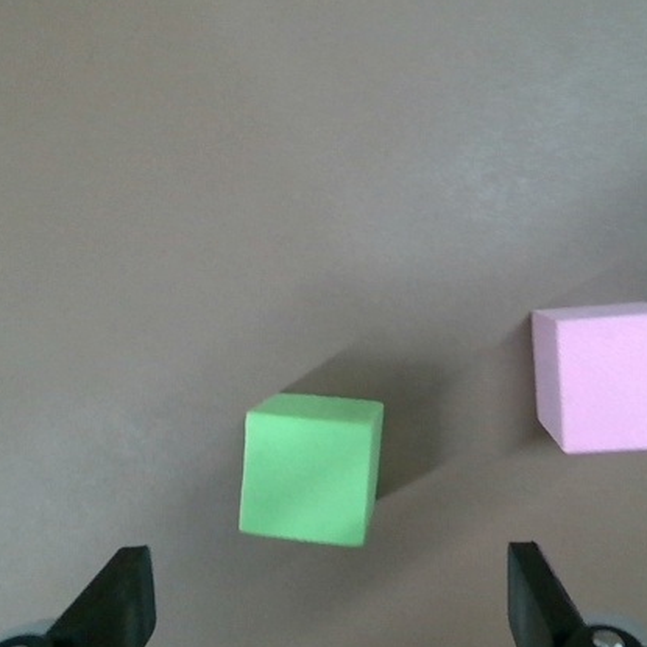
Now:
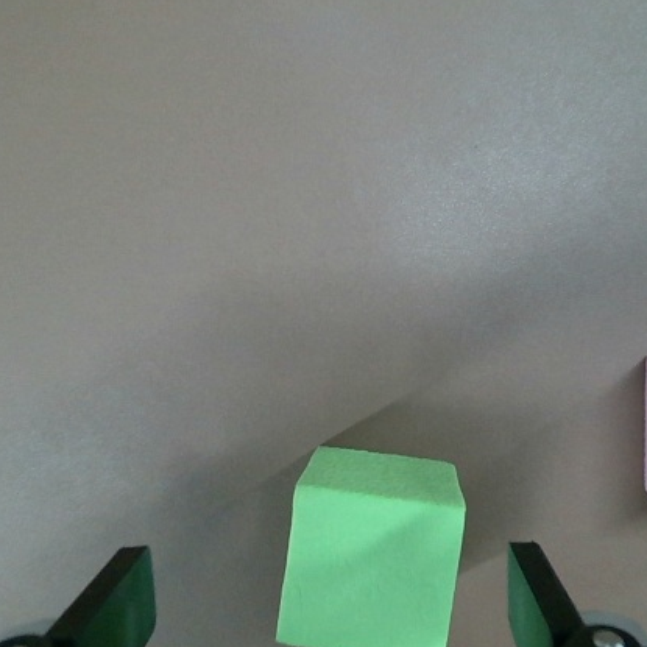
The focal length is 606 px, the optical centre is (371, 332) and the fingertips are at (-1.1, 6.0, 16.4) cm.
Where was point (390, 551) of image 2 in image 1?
[320, 459]
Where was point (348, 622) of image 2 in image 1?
[291, 514]
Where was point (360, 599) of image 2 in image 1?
[299, 496]
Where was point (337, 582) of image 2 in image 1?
[281, 484]
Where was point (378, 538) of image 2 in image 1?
[310, 450]
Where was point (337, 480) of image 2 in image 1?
[281, 410]
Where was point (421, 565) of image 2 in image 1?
[344, 469]
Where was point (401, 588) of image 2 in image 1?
[328, 486]
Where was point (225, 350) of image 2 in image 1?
[204, 321]
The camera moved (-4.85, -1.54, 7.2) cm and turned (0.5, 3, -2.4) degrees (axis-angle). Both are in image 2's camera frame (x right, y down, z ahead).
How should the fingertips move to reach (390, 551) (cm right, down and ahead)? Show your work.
Same point in image 1: (320, 459)
Lens distortion: small
With the camera's turn undone = (320, 459) rotated by (-0.5, -3, 2.4) degrees = (282, 462)
Shift in x = 282 - 390 = -108 px
Pixels from centre = 282 - 371 = -89 px
Depth = (focal length · move right - pixels from centre · move ahead) / shift = (606 · (-4.85) - (-89) · 7.2) / (-108) = (-2939.1 - (-640.8)) / (-108) = -2298.3 / (-108) = 21.3 cm
Right of the camera = (x - centre x) · depth / focal length = (390 - 371) · 21.3 / 606 = 0.7 cm
Down from the camera = (y - centre y) · depth / focal length = (551 - 332) · 21.3 / 606 = 7.7 cm
Offset = (right, down, depth) - fingertips = (0.7, 7.7, 21.3) - (-1.1, 6.0, 16.4) = (1.8, 1.7, 4.9) cm
If I closed now, would that point be between the fingertips? no
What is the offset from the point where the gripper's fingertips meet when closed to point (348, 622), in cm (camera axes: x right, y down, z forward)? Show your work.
Same point in image 1: (291, 514)
Lens distortion: small
With the camera's turn undone = (291, 514) rotated by (-0.5, -3, 2.4) degrees = (250, 517)
Shift in y = 517 - 622 = -105 px
Pixels from centre = 517 - 332 = 185 px
Depth = (focal length · move down - pixels from centre · move ahead) / shift = (606 · (-1.54) - 185 · 7.2) / (-105) = (-933.24 - 1332) / (-105) = -2265.24 / (-105) = 21.6 cm
Right of the camera = (x - centre x) · depth / focal length = (348 - 371) · 21.6 / 606 = -0.8 cm
Down from the camera = (y - centre y) · depth / focal length = (622 - 332) · 21.6 / 606 = 10.3 cm
Offset = (right, down, depth) - fingertips = (-0.8, 10.3, 21.6) - (-1.1, 6.0, 16.4) = (0.3, 4.3, 5.2) cm
If I closed now, would that point be between the fingertips? no
